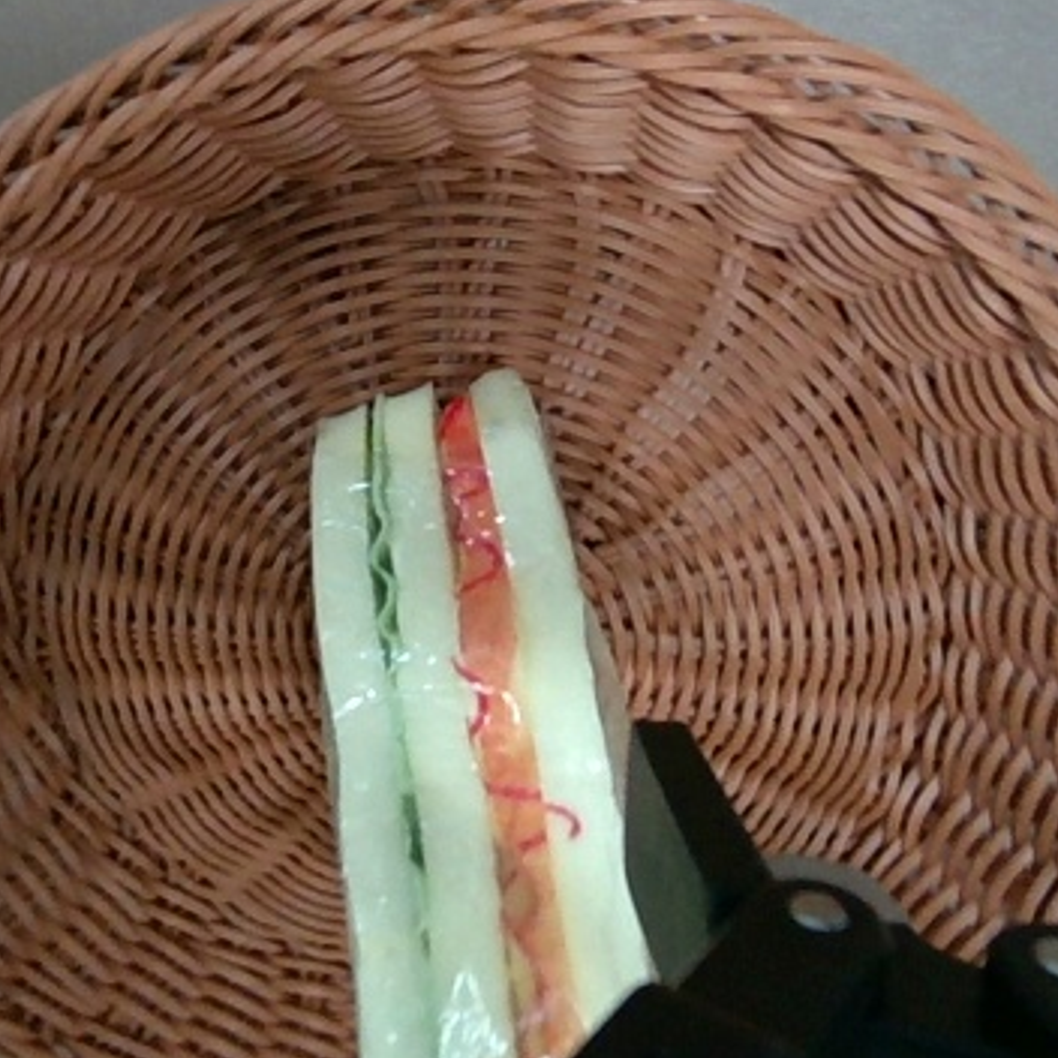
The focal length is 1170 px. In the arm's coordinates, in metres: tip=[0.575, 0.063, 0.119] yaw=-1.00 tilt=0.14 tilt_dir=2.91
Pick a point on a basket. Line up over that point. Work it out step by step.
Basket: pixel (734, 500)
Where the gripper would land: (353, 534)
Error right in the image ≈ 0.081 m
Error up in the image ≈ -0.003 m
Image right, in the arm's axes = (cos(yaw), sin(yaw)) = (cos(-1.00), sin(-1.00)) = (0.540, -0.841)
Image up, in the arm's axes = (-sin(yaw), cos(yaw)) = (0.841, 0.540)
Move = error right * image right + error up * image up = 0.081 * (0.540, -0.841) + (-0.003) * (0.841, 0.540) = (0.041, -0.070) m
New position = tip + move = (0.575, 0.063) + (0.041, -0.070) = (0.616, -0.007) m
Length of the move = sqrt(0.041^2 + (-0.070)^2) = 0.081 m
Lined up before the move (within 0.02 m)? 0.081 >= 0.02, so no
